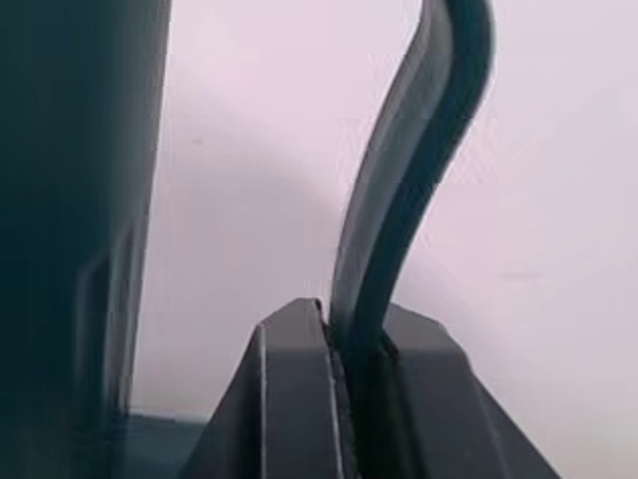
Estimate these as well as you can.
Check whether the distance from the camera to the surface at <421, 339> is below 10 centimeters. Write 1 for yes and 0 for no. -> 1
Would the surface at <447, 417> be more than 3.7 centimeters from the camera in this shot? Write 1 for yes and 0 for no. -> 1
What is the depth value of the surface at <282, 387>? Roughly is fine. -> 7 centimeters.
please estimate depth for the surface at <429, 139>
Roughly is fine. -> 7 centimeters.
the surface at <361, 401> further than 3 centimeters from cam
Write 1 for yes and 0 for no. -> 1
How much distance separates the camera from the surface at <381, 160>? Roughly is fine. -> 7 centimeters.
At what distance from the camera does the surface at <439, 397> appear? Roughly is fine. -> 7 centimeters.
